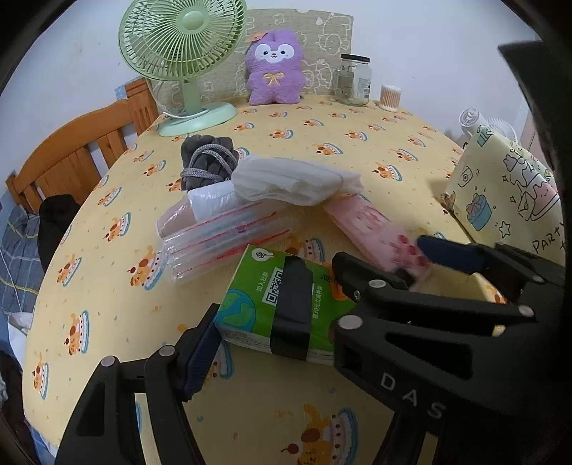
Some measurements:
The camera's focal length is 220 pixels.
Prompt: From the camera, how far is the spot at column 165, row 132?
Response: Close to 33.8 centimeters.

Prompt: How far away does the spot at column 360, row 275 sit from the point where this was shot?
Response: 9.7 centimeters, roughly.

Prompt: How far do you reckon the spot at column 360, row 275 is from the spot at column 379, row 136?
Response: approx 31.1 centimeters

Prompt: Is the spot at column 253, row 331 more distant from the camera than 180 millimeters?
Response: Nope

